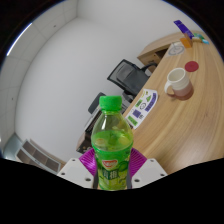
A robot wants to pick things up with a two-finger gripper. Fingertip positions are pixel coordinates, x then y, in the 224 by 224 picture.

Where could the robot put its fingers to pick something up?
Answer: [[148, 97], [155, 89]]

